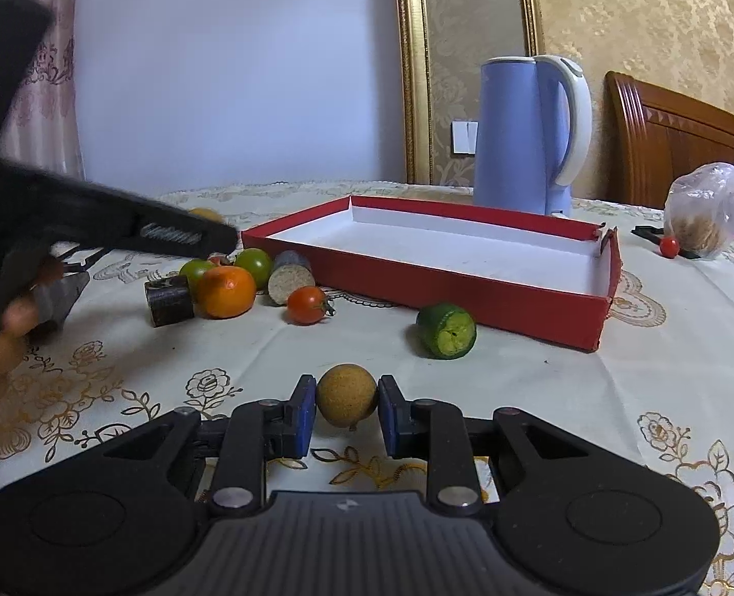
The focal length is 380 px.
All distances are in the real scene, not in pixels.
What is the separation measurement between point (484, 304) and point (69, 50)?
170.2cm

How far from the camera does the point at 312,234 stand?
43.3 centimetres

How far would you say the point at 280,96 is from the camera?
103.1 cm

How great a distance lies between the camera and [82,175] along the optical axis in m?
1.147

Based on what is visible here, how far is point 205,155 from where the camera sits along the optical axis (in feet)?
3.659

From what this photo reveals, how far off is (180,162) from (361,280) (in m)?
1.139

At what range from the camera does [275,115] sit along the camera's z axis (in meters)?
1.057

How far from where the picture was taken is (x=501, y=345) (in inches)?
8.80

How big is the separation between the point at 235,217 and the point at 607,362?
0.533 metres

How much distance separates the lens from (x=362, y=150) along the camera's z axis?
1088 mm

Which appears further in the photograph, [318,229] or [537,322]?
[318,229]

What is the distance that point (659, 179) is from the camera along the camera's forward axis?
0.856 metres

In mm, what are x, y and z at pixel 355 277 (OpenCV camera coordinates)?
(-9, -15, 286)

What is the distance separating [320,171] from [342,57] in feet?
1.206

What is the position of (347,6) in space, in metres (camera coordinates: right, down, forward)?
(-0.047, -0.870, 0.900)

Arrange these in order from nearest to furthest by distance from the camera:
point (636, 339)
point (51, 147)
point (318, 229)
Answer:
1. point (636, 339)
2. point (318, 229)
3. point (51, 147)

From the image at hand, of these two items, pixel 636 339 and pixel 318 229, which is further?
pixel 318 229

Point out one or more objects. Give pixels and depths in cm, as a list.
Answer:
- red box (453, 285): 24.1 cm
- cut lime (446, 331): 20.8 cm
- tan round fruit (347, 395): 12.9 cm
